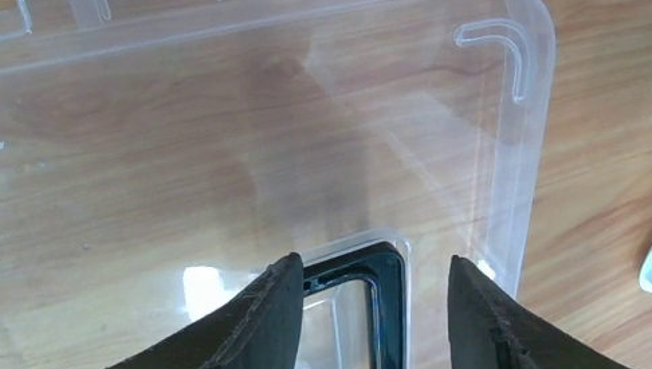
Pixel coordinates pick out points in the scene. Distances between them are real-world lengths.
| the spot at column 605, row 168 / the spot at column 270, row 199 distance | 5.5 in. |
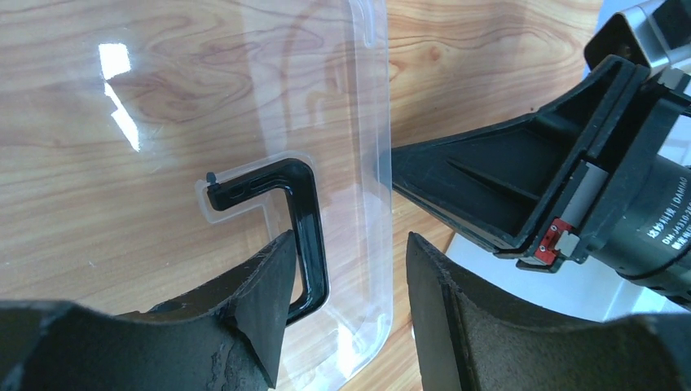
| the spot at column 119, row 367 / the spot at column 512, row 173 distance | 6.6 in. |
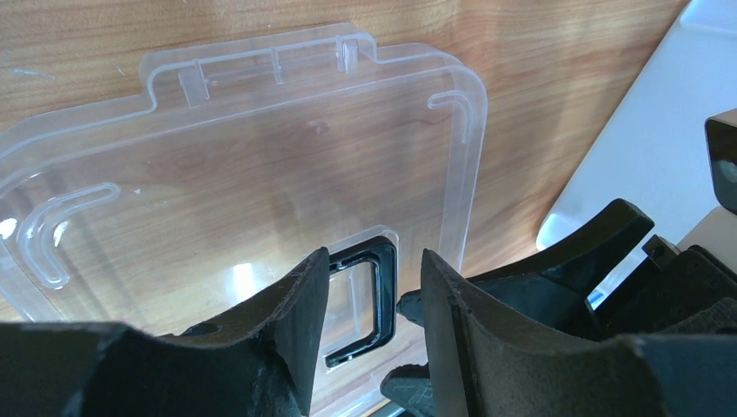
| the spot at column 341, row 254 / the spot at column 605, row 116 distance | 8.6 in. |
